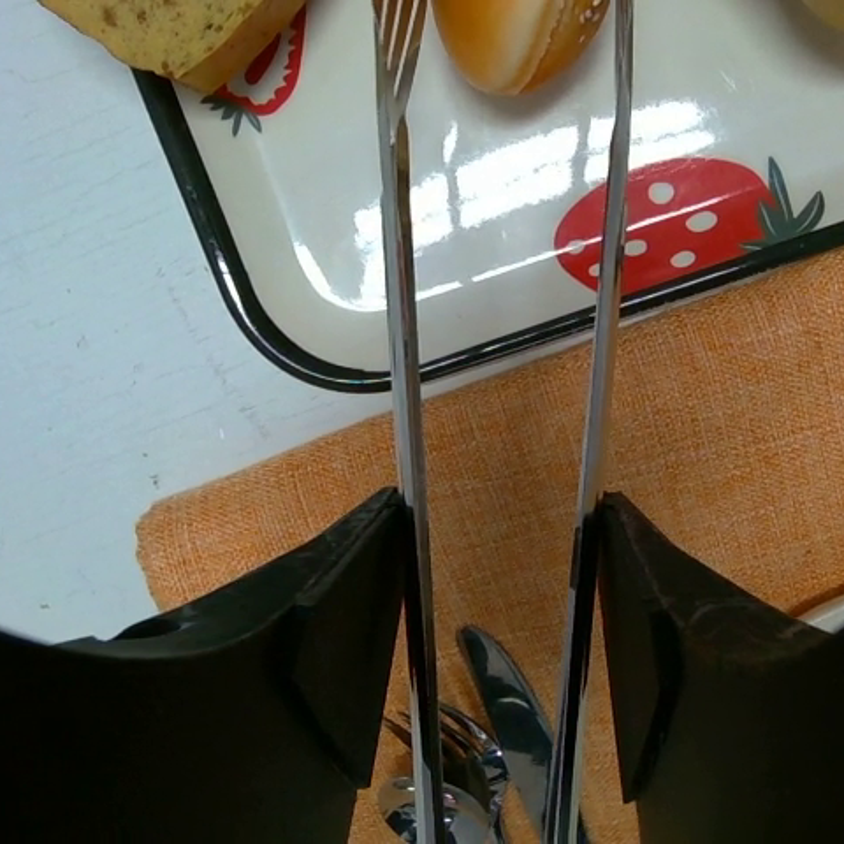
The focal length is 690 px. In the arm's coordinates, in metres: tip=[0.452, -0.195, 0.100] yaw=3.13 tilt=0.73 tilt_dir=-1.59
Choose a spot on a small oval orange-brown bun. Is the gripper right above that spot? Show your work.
Small oval orange-brown bun: pixel (507, 44)
Where the gripper would land: (509, 450)
Gap right in the picture ~ 0.001 m
Gap up in the picture ~ 0.109 m
Picture right, in the arm's axes = (cos(yaw), sin(yaw)) = (cos(3.13), sin(3.13)) = (-1.000, 0.012)
Picture up, in the arm's axes = (-sin(yaw), cos(yaw)) = (-0.012, -1.000)
Move = gap right * picture right + gap up * picture up = 0.001 * (-1.000, 0.012) + 0.109 * (-0.012, -1.000) = (-0.002, -0.109) m
Target = tip + move = (0.452, -0.195) + (-0.002, -0.109) = (0.450, -0.304) m
Length of the move = sqrt((-0.002)**2 + (-0.109)**2) = 0.109 m
Lined up (within 0.02 m)? 0.109 >= 0.02, so no
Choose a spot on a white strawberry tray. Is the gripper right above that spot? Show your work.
White strawberry tray: pixel (792, 139)
Where the gripper would land: (509, 450)
Gap right in the picture ~ 0.086 m
Gap up in the picture ~ 0.094 m
Picture right, in the arm's axes = (cos(yaw), sin(yaw)) = (cos(3.13), sin(3.13)) = (-1.000, 0.012)
Picture up, in the arm's axes = (-sin(yaw), cos(yaw)) = (-0.012, -1.000)
Move = gap right * picture right + gap up * picture up = 0.086 * (-1.000, 0.012) + 0.094 * (-0.012, -1.000) = (-0.087, -0.093) m
Target = tip + move = (0.452, -0.195) + (-0.087, -0.093) = (0.365, -0.288) m
Length of the move = sqrt((-0.087)**2 + (-0.093)**2) = 0.127 m
Lined up (within 0.02 m)? 0.127 >= 0.02, so no
